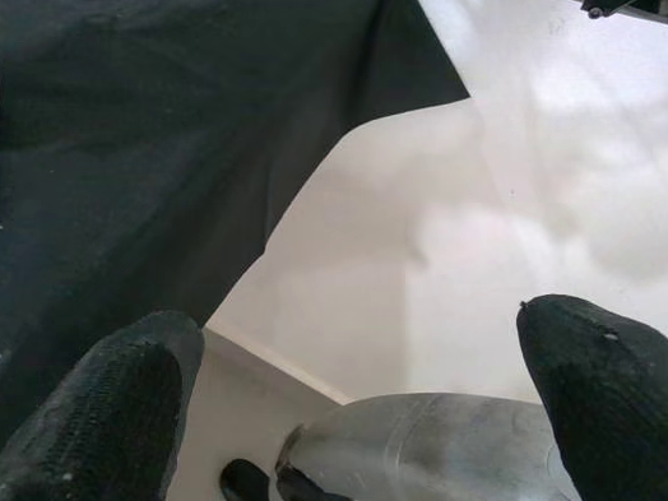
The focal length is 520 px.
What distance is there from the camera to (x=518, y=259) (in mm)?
525

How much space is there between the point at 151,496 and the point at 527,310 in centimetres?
7.4

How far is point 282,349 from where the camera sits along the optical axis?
89.2 cm

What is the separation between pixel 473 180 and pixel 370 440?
9.94 inches

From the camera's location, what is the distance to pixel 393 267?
2.044 feet

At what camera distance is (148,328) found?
0.285 ft

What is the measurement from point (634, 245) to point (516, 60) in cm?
19.6

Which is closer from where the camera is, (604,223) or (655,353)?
(655,353)

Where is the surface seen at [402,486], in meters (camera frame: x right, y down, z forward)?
(0.047, 0.163, 0.352)

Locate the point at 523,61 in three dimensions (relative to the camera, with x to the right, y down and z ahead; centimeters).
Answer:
(14.4, -14.4, 39.7)

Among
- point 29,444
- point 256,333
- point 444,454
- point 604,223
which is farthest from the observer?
point 256,333

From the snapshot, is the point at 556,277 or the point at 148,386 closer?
the point at 148,386

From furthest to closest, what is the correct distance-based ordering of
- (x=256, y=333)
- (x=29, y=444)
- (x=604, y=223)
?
1. (x=256, y=333)
2. (x=604, y=223)
3. (x=29, y=444)

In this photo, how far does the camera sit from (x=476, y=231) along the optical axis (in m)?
0.526

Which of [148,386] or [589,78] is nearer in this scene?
[148,386]

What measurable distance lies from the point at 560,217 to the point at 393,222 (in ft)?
0.564

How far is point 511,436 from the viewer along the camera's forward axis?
29.3 centimetres

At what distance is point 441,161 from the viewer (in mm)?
486

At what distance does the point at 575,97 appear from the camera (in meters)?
0.398

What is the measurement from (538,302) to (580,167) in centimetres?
38.0

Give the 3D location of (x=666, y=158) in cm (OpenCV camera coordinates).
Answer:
(25.4, -7.0, 39.7)

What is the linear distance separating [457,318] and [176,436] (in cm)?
58.2

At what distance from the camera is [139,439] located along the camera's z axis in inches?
2.81
